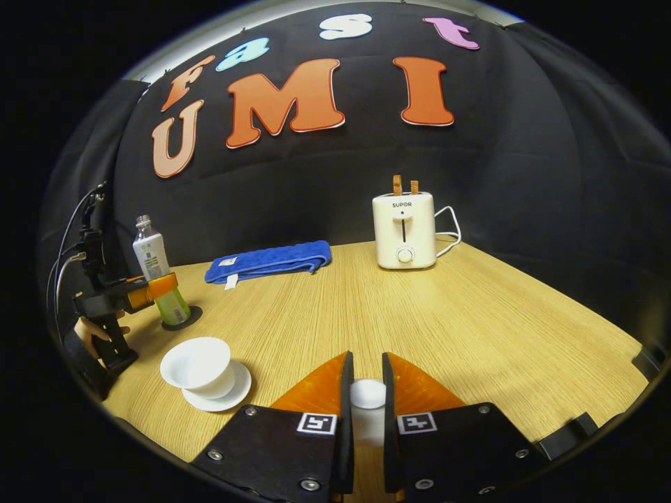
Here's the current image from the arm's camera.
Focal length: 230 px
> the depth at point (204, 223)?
~0.693m.
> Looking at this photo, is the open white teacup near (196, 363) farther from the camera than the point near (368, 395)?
Yes.
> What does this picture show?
A wide-angle view past a black and orange gripper shows a wooden table with a few household items in front of a black backdrop with colourful letters.
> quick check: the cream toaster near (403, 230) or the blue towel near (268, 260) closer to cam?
The cream toaster.
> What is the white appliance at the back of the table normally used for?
Toasting bread
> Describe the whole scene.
A light wooden table stands in front of a black cloth backdrop decorated with colourful letters. On it are a white cup on a saucer, a bottle with green at the bottom, a folded blue towel and a white toaster. A black and orange gripper reaches in from the bottom edge, with a white object between its fingers.
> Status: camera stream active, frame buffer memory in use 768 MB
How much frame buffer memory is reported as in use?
768 MB
